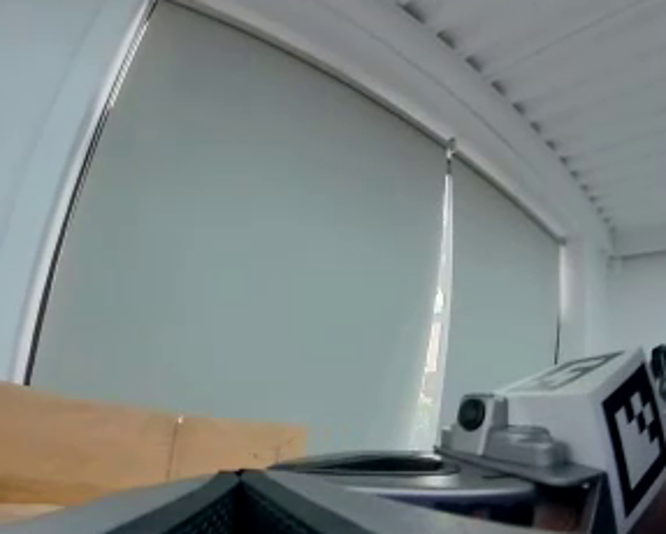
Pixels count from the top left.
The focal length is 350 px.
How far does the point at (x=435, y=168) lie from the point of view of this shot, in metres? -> The depth is 2.048 m.
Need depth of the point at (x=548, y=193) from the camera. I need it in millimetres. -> About 2640 mm from the camera.
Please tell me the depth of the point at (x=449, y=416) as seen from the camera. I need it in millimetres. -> Somewhere near 1836 mm.
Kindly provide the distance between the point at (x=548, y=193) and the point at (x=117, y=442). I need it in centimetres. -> Just about 311.3 cm.
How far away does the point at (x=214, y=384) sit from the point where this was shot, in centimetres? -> About 107.6 cm from the camera.
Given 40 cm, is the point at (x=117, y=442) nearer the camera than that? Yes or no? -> No.
